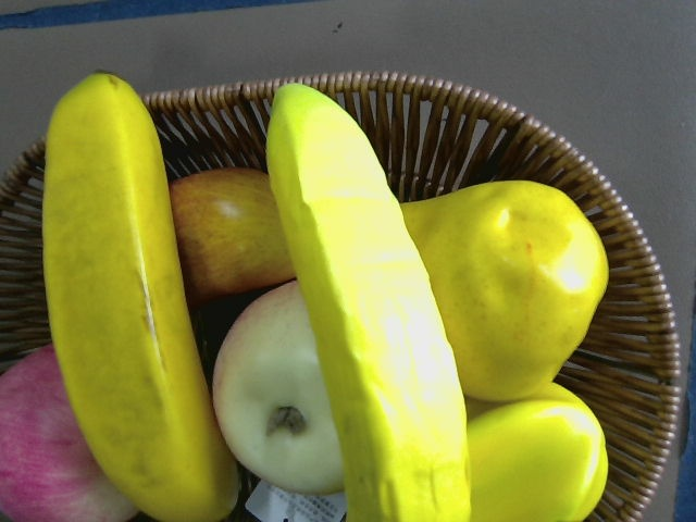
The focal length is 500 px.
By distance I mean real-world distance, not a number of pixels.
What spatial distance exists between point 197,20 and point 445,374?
20.8 cm

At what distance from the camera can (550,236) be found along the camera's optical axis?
15.0cm

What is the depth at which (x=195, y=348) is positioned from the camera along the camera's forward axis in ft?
0.595

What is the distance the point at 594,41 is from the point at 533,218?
104 millimetres

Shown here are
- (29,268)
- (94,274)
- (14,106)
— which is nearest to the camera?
(94,274)

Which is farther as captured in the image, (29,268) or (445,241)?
(29,268)

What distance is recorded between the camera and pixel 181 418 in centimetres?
16.5

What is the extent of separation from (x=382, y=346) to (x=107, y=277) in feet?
0.304

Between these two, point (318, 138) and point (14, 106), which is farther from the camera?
point (14, 106)

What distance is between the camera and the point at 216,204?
19.3 centimetres

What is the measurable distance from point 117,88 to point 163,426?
0.400ft

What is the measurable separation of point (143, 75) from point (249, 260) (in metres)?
0.130

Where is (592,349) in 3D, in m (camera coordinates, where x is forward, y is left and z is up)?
(0.199, -0.096, -0.036)

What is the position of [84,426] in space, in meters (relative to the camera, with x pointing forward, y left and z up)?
(0.166, 0.088, -0.055)

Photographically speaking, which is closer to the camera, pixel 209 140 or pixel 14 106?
pixel 209 140

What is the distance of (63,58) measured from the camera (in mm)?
265

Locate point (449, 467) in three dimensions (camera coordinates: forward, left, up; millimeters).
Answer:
(137, -27, -57)

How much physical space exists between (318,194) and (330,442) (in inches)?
3.30

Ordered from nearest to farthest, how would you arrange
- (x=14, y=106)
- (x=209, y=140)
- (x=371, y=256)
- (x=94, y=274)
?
(x=371, y=256)
(x=94, y=274)
(x=209, y=140)
(x=14, y=106)

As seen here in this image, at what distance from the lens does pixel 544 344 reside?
147 millimetres

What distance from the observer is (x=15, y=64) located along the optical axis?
10.73 inches

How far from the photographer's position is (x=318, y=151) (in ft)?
0.487

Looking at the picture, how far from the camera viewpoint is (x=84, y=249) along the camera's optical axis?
164mm
